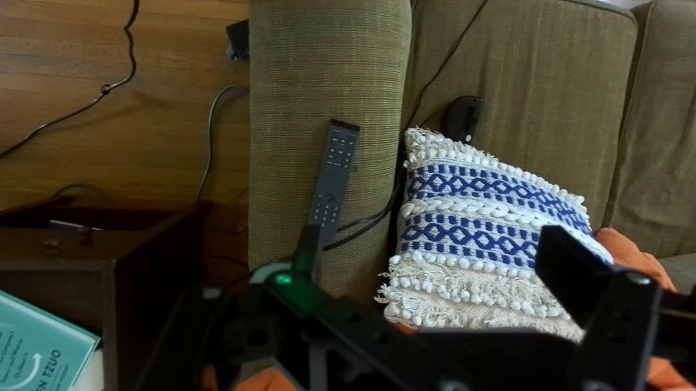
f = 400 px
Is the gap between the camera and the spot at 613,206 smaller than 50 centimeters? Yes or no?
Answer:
No.
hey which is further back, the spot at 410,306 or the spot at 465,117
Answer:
The spot at 465,117.
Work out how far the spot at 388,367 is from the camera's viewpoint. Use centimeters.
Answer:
Approximately 7.3 centimeters.
